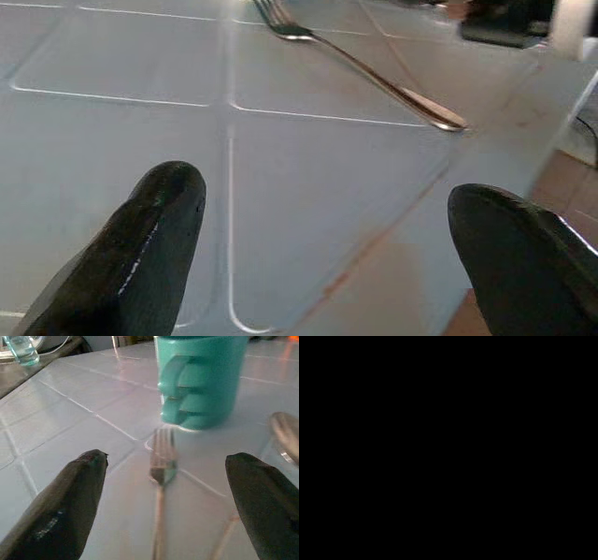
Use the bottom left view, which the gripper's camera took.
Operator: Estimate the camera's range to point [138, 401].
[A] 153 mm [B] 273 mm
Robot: [B]
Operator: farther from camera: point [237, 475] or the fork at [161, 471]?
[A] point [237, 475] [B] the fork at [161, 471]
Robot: [B]
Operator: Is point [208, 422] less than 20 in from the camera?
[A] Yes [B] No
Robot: [A]
